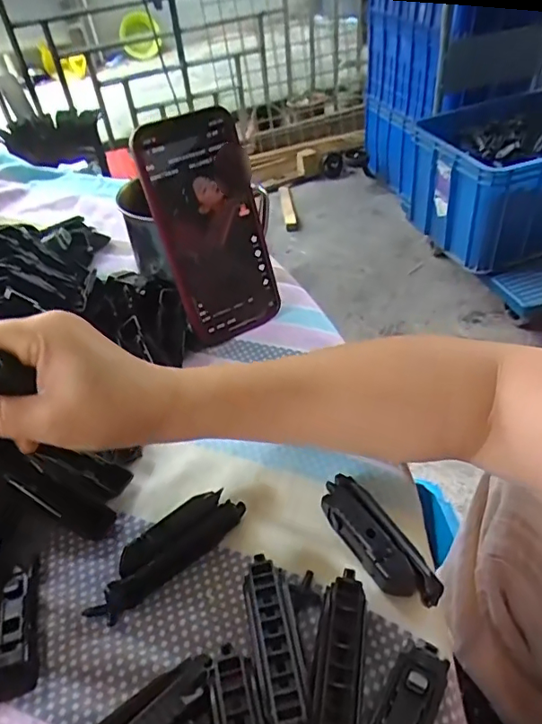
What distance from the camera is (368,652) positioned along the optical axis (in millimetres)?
252

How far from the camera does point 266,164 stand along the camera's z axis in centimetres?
250.0

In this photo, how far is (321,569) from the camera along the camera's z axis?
28.2cm

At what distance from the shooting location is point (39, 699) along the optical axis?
0.246m

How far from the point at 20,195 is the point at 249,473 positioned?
513 millimetres

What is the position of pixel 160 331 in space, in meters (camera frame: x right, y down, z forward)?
(-0.083, -0.023, 0.403)

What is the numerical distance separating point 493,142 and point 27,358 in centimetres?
181.1

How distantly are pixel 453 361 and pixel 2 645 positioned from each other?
28.6 cm

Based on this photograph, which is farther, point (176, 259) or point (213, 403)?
point (176, 259)

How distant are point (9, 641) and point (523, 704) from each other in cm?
50.6

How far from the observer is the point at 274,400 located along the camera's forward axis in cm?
29.0

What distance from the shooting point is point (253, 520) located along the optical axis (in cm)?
30.3

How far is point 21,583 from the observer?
276mm

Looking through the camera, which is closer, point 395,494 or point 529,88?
point 395,494

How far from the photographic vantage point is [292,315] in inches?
17.34

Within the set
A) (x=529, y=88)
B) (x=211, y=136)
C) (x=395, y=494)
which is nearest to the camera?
(x=395, y=494)

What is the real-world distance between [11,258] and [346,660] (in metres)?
0.354

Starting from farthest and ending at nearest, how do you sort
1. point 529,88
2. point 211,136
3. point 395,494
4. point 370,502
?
1. point 529,88
2. point 211,136
3. point 395,494
4. point 370,502

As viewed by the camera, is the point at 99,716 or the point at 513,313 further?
the point at 513,313

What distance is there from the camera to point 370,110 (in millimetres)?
2496

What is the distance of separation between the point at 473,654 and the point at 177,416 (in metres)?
0.463

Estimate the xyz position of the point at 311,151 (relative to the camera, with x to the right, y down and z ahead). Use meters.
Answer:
(0.194, -1.001, 2.554)

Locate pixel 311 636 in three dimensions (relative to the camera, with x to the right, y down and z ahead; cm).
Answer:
(2.0, 13.2, 25.9)
